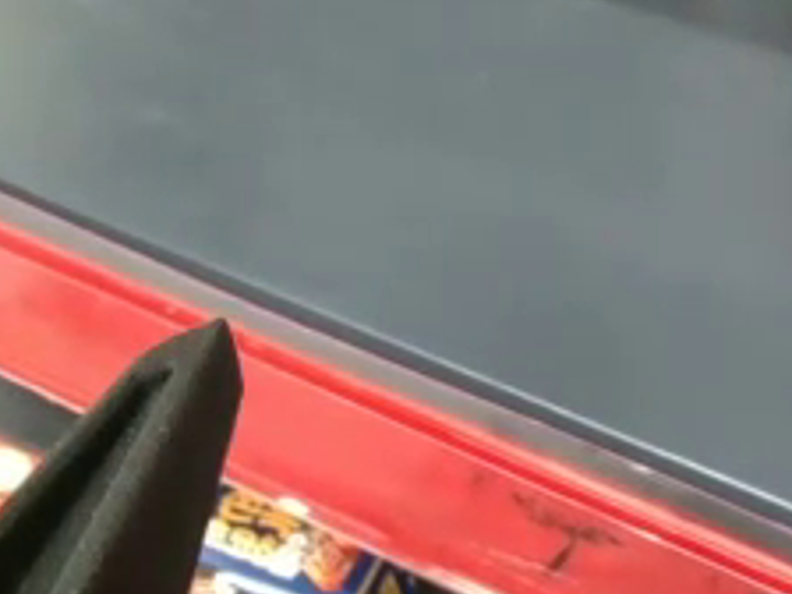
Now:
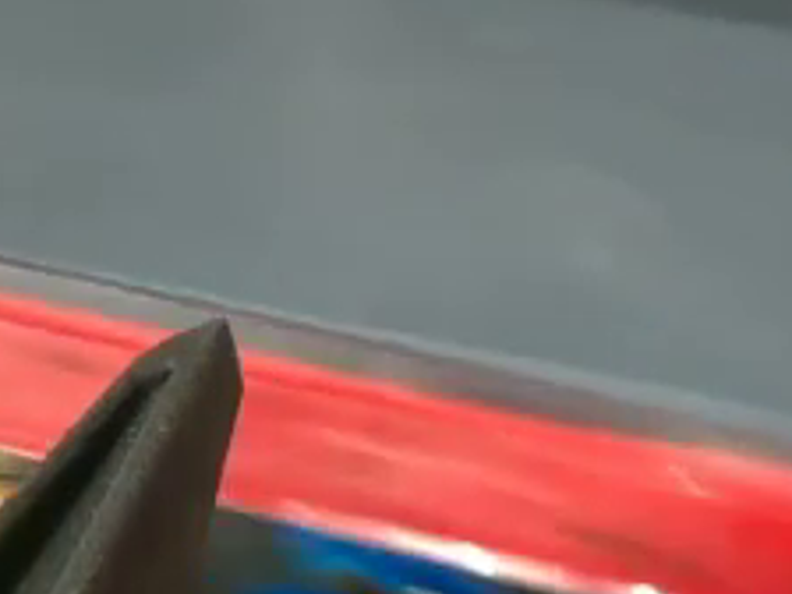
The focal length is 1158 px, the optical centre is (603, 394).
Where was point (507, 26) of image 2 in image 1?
out of view
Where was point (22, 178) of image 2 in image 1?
[494, 271]
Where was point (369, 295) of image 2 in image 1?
out of view
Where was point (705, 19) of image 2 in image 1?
out of view
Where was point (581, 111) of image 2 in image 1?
out of view
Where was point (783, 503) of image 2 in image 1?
out of view
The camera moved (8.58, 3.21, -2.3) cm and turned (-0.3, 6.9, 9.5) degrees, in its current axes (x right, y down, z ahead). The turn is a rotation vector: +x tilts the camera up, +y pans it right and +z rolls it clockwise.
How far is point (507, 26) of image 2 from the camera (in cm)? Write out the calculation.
Same point in image 1: out of view, so can't triangulate
Estimated depth ~ 34.8 cm
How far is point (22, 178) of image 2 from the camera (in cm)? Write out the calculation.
Same point in image 1: (494, 271)
Lens distortion: small
Corrected for the turn = (494, 271) rotated by (0.3, -6.9, -9.5) degrees = (332, 294)
Shift in x = 332 - 22 = 310 px
Pixels from centre = 332 - 603 = -271 px
Depth = (focal length * move right - pixels from centre * move ahead) / shift = (1158 * 8.58 - (-271) * (-2.3)) / 310 = (9935.64 - 623.3) / 310 = 9312.34 / 310 = 30.0 cm
